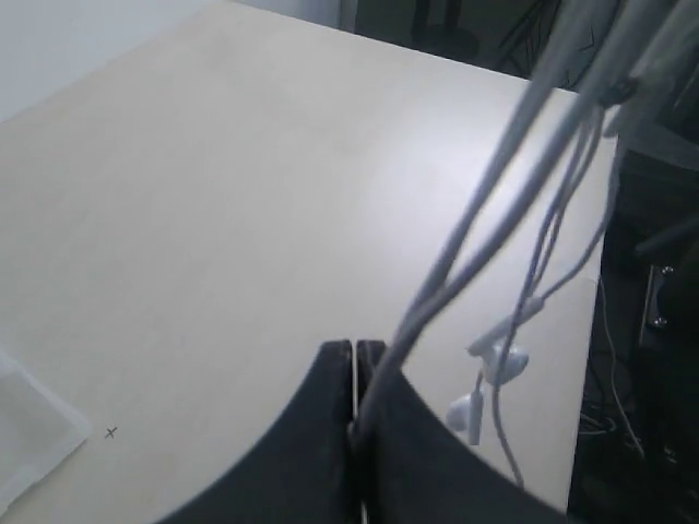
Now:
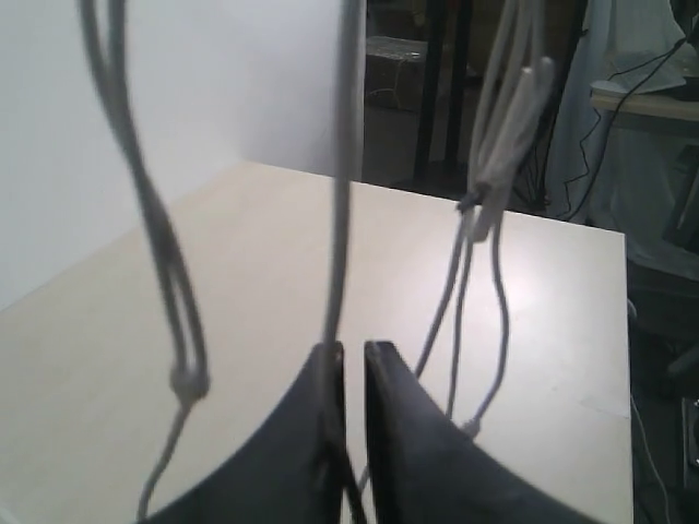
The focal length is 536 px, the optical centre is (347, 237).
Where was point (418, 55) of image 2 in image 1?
out of view
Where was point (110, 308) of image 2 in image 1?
[85, 146]
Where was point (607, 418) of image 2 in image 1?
[576, 280]
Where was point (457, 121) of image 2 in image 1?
out of view
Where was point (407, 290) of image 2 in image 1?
[395, 150]
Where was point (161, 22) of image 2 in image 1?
out of view
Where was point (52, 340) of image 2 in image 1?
[26, 173]
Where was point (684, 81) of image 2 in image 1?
out of view
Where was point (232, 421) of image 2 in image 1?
[213, 263]
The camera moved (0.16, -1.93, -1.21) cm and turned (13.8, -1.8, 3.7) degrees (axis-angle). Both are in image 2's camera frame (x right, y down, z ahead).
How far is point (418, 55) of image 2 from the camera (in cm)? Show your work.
Same point in image 1: out of view, so can't triangulate
Estimated depth ≈ 354.8 cm
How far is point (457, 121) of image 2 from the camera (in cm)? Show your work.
Same point in image 1: out of view, so can't triangulate
Estimated depth ≈ 273.8 cm
